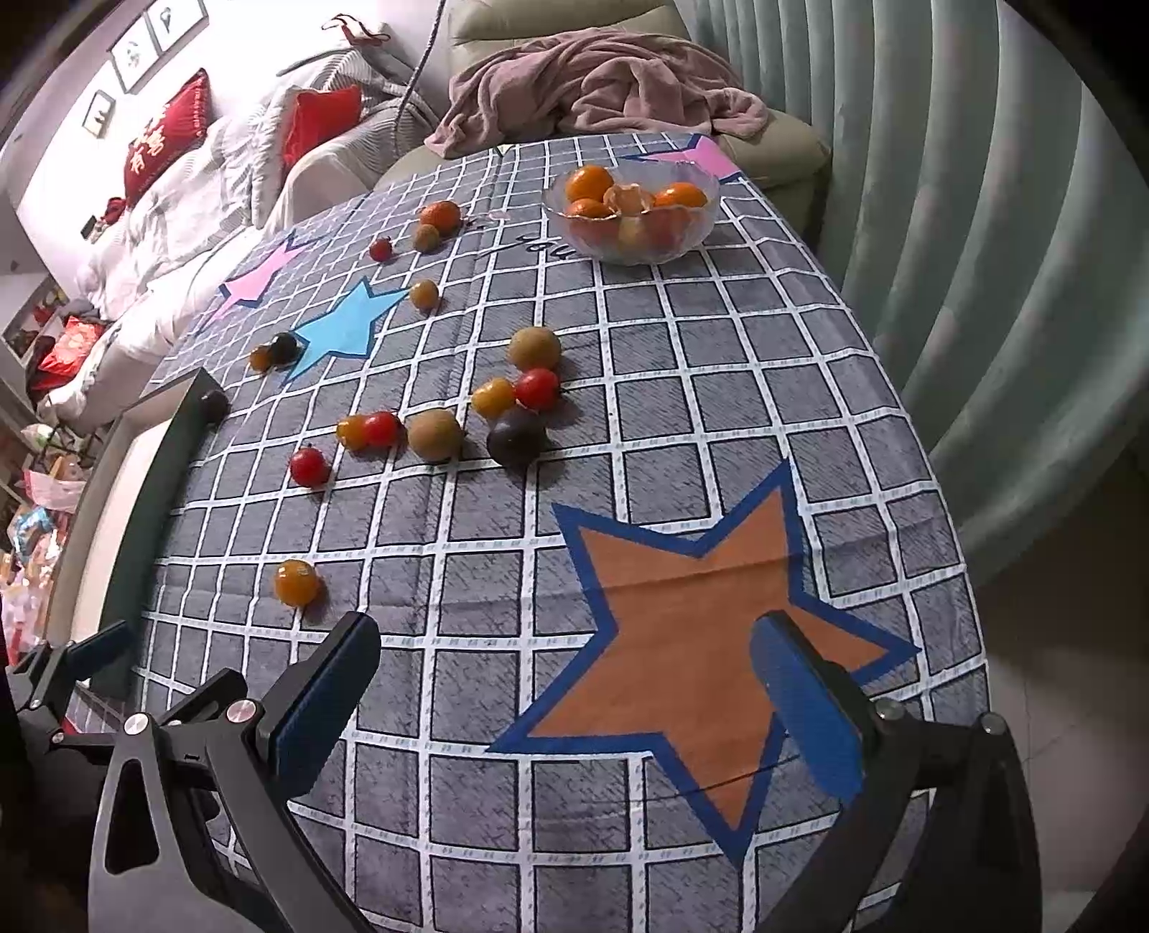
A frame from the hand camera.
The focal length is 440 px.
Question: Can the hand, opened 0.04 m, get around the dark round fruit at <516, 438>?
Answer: yes

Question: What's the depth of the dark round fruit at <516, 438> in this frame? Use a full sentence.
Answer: In camera coordinates, the dark round fruit at <516, 438> has a depth of 19.1 cm.

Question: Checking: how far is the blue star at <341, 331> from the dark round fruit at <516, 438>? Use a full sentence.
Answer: The real-world distance between the blue star at <341, 331> and the dark round fruit at <516, 438> is approximately 21.6 cm.

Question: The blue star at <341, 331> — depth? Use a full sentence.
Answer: The camera sees the blue star at <341, 331> at a depth of 30.1 cm.

